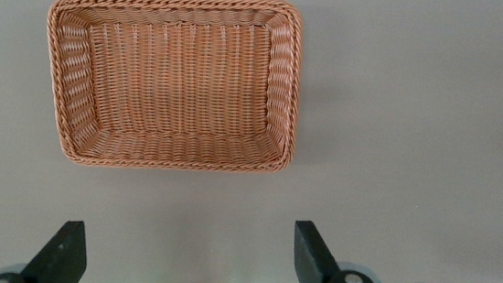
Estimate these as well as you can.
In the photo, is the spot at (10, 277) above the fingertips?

No.

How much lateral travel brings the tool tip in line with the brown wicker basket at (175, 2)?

Estimate: 0.04 m left.

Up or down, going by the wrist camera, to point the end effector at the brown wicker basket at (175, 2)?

Head up to aim at the brown wicker basket at (175, 2).

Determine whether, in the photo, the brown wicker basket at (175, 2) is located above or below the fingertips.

In the photo, the brown wicker basket at (175, 2) is above the fingertips.

